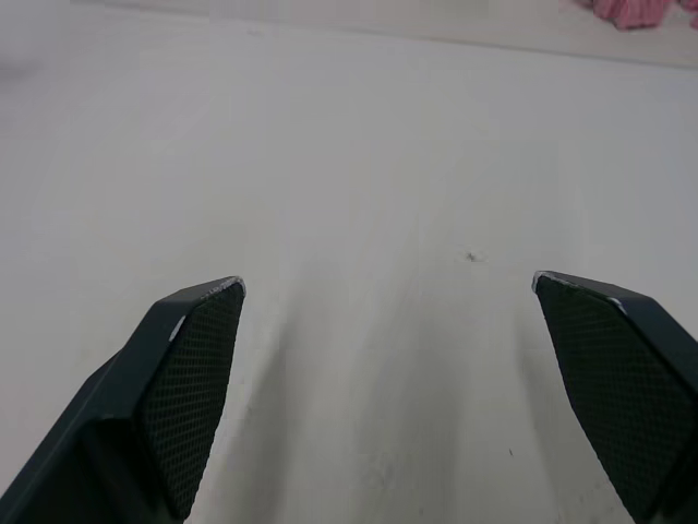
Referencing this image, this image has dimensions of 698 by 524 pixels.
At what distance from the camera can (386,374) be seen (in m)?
0.118

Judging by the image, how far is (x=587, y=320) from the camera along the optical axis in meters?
0.080

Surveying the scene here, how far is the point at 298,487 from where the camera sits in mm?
99

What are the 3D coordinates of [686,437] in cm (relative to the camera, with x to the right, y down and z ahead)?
(4.7, 2.4, 5.8)

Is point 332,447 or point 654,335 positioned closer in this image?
point 654,335

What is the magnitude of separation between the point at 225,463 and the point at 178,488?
0.126ft

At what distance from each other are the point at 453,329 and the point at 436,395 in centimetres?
2.2

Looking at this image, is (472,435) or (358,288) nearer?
(472,435)

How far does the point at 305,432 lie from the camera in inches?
4.24

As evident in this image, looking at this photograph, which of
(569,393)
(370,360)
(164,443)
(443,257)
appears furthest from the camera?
(443,257)

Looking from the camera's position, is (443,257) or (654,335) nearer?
(654,335)

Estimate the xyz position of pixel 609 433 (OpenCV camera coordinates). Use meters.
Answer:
(0.046, 0.031, 0.074)

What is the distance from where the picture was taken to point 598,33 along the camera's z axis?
0.280 meters

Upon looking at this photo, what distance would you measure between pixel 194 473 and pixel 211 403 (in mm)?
13

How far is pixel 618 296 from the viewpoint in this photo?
0.074m

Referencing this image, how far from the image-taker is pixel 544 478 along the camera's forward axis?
0.322ft

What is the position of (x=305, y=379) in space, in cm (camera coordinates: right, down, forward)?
(-1.2, 3.3, 11.7)

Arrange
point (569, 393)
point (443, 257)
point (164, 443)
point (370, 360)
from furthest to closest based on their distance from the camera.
1. point (443, 257)
2. point (370, 360)
3. point (569, 393)
4. point (164, 443)

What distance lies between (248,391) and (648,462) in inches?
3.49

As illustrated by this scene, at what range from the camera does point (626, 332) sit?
0.069 metres

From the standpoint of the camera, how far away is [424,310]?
13.2 centimetres

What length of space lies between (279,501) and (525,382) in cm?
7.0
